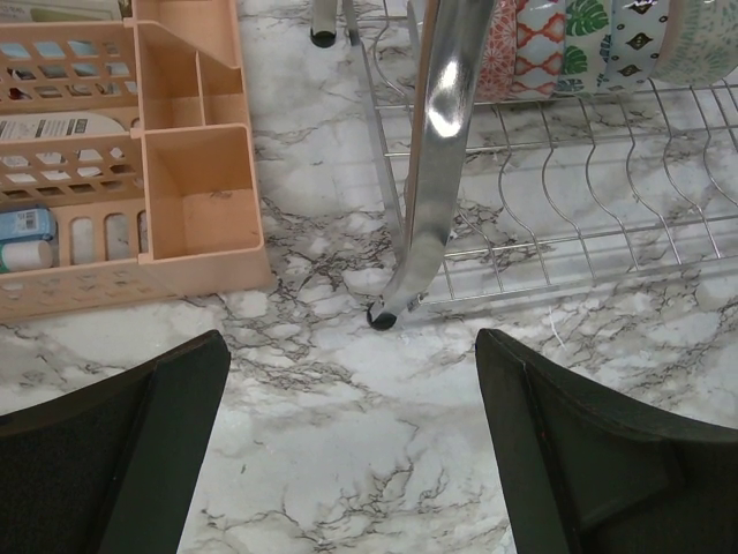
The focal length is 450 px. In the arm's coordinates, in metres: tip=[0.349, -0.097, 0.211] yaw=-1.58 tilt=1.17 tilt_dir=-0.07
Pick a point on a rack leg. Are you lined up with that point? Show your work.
Rack leg: at (454, 23)
Spot straight below the gripper: (323, 383)
Error right in the image ≈ 0.025 m
Error up in the image ≈ 0.087 m
Image right, in the arm's axes = (cos(yaw), sin(yaw)) = (cos(-1.58), sin(-1.58)) = (-0.009, -1.000)
Image up, in the arm's axes = (-sin(yaw), cos(yaw)) = (1.000, -0.009)
Move = error right · image right + error up · image up = 0.025 · (-0.009, -1.000) + 0.087 · (1.000, -0.009) = (0.087, -0.026) m
Target = tip + move = (0.349, -0.097) + (0.087, -0.026) = (0.436, -0.123) m
Length of the move = √(0.087² + (-0.026)²) = 0.091 m
Lined up (within 0.02 m)? 0.091 ≥ 0.02, so no
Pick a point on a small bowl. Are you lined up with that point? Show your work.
Small bowl: at (700, 43)
Spot straight below the gripper: (323, 383)
Error right in the image ≈ 0.266 m
Error up in the image ≈ 0.239 m
Image right, in the arm's axes = (cos(yaw), sin(yaw)) = (cos(-1.58), sin(-1.58)) = (-0.009, -1.000)
Image up, in the arm's axes = (-sin(yaw), cos(yaw)) = (1.000, -0.009)
Move = error right · image right + error up · image up = 0.266 · (-0.009, -1.000) + 0.239 · (1.000, -0.009) = (0.237, -0.268) m
Target = tip + move = (0.349, -0.097) + (0.237, -0.268) = (0.586, -0.365) m
Length of the move = √(0.237² + (-0.268)²) = 0.358 m
Lined up (within 0.02 m)? 0.358 ≥ 0.02, so no
